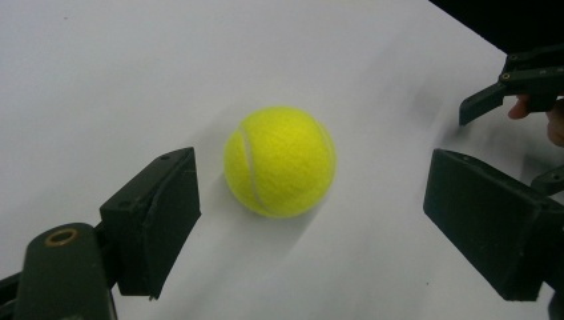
Query: Please work out how wide the yellow-green tennis ball near 278,156 is. Round it.
Result: About 6 centimetres.
